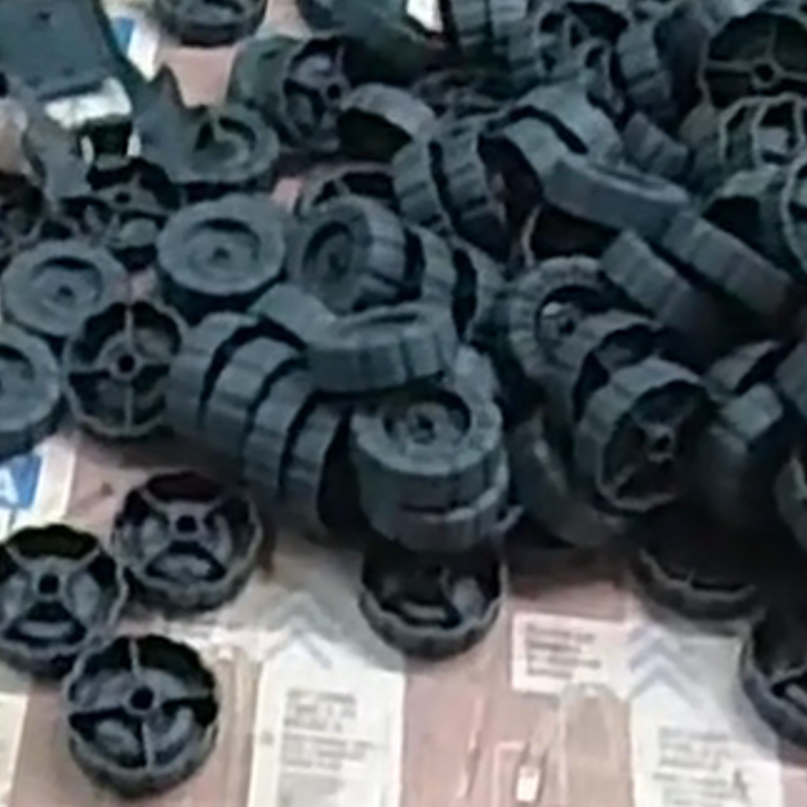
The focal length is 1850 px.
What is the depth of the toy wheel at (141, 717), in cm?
46.2
